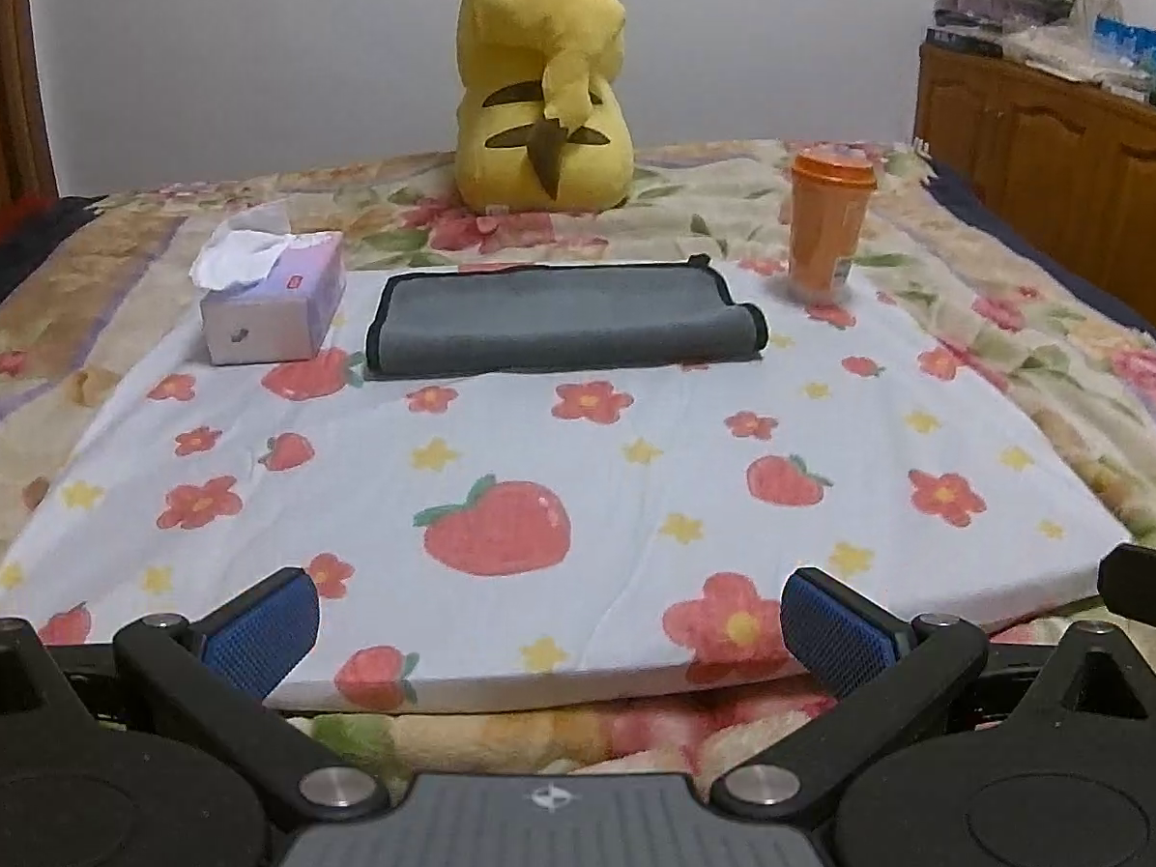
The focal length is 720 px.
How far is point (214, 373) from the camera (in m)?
0.498
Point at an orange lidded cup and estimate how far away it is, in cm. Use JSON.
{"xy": [829, 218], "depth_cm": 57.0}
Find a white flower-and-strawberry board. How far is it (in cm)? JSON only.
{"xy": [549, 475], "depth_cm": 40.3}
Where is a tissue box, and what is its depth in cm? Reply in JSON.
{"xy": [274, 310], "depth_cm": 49.5}
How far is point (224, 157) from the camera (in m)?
1.672
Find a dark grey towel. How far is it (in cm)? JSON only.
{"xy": [563, 320], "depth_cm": 53.5}
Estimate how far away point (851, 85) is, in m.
1.773
